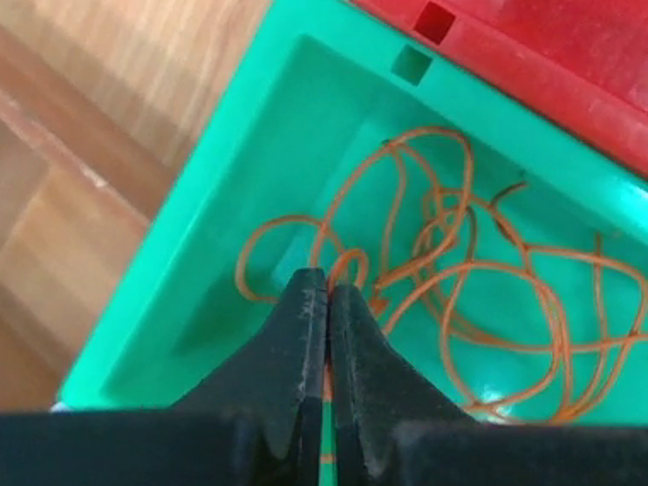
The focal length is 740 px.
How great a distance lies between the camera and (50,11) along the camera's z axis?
0.890ft

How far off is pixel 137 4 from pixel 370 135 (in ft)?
0.328

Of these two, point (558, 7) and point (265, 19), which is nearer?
point (265, 19)

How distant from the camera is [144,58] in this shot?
10.25 inches

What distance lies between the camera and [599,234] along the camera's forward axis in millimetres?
209

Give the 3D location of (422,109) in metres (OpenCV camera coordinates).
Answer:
(0.030, -0.041, 0.224)

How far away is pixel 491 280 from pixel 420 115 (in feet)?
0.180

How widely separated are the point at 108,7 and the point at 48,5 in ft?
0.086

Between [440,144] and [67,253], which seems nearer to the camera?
[440,144]

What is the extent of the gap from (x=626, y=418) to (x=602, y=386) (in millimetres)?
12

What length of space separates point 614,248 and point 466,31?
0.096 m

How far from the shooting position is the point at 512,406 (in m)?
0.226

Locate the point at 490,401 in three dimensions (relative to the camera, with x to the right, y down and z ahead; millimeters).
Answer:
(51, 49, 229)

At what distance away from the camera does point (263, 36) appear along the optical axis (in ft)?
0.527

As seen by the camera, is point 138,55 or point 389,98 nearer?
point 389,98

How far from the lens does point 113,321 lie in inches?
7.07

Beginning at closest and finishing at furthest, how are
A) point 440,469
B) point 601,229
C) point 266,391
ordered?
point 440,469 < point 266,391 < point 601,229

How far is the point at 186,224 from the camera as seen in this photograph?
172 mm

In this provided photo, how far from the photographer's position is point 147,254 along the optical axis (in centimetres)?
17.5

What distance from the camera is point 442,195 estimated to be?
0.745 ft

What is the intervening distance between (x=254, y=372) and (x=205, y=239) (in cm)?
8.8

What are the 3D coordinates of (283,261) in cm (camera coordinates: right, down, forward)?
(-1.3, 0.6, 24.6)

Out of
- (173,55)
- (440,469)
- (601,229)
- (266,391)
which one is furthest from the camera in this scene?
(173,55)
